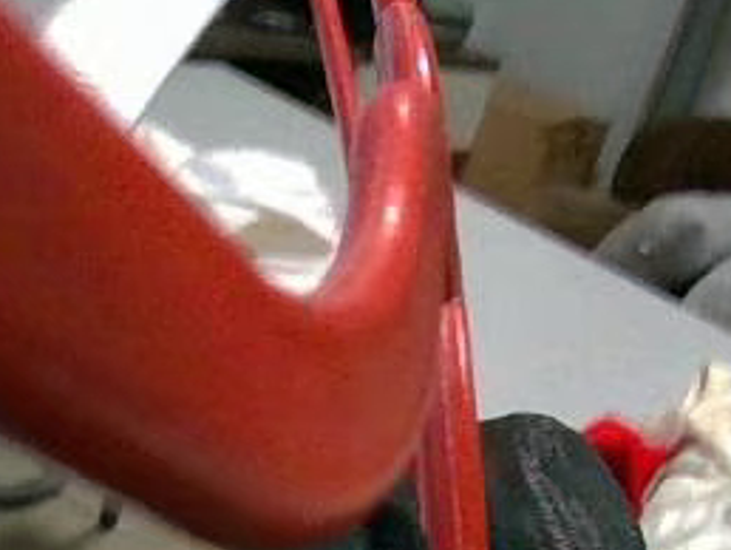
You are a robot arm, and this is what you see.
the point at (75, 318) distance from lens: 6.1 cm
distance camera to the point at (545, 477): 7.6 cm
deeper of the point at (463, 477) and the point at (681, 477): the point at (681, 477)
